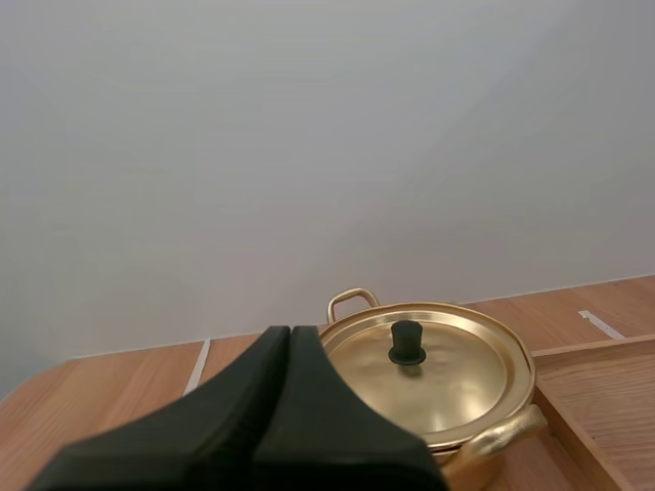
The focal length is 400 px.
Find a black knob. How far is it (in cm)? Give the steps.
Location: (405, 352)
Edges: (407, 320), (407, 364)
Apparent size = 364 - 320 = 44 px
Physical size ≈ 3.1 cm
Distance from the camera = focal length * physical size / apparent size = 400 * 3.1 / 44 = 28.2 cm
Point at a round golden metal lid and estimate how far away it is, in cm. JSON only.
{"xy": [474, 378], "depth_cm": 26.7}
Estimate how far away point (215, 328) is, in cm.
49.9
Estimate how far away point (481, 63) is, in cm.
41.9
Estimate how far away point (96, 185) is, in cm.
42.9
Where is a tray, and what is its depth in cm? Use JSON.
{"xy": [595, 394], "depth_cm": 32.5}
